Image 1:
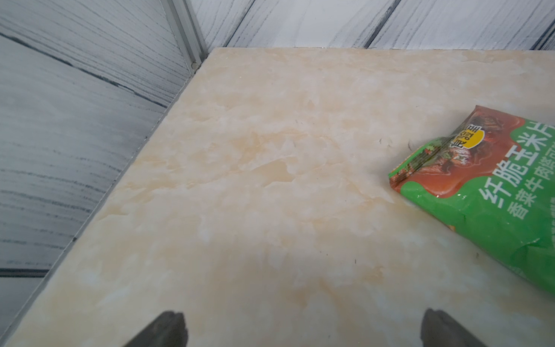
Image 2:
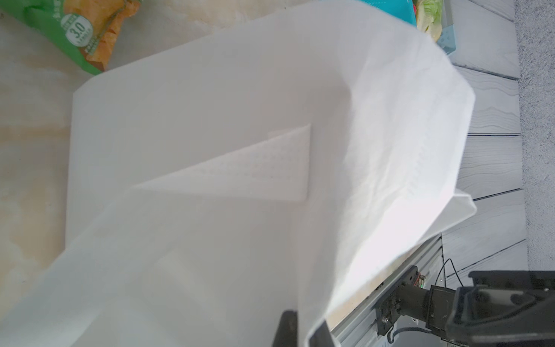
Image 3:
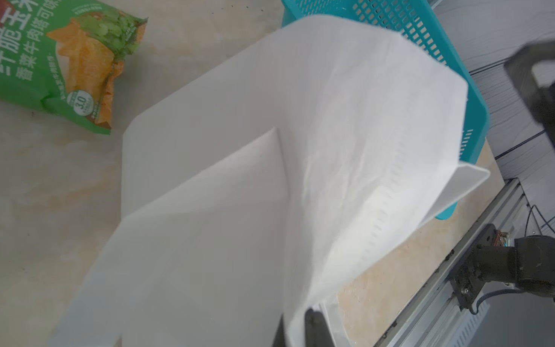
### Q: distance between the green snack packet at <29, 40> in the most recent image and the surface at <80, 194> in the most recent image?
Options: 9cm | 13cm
13cm

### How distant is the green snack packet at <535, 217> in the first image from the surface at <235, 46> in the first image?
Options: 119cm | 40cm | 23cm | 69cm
40cm

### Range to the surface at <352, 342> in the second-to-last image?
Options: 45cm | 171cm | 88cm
45cm

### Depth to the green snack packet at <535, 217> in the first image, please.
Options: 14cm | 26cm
14cm

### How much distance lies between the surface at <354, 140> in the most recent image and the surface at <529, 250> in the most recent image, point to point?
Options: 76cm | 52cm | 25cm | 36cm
52cm

